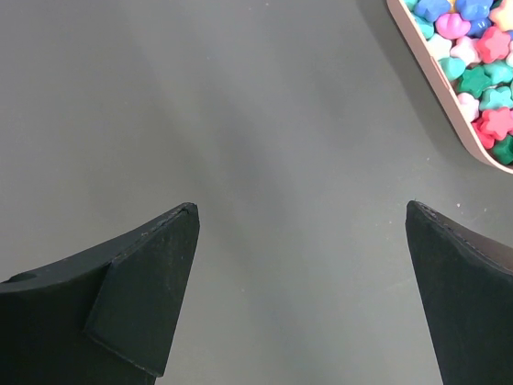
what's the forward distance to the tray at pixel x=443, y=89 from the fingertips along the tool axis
about 12.0 cm
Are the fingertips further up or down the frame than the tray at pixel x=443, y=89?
down
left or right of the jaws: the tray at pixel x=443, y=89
right
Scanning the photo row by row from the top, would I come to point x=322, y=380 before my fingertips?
no
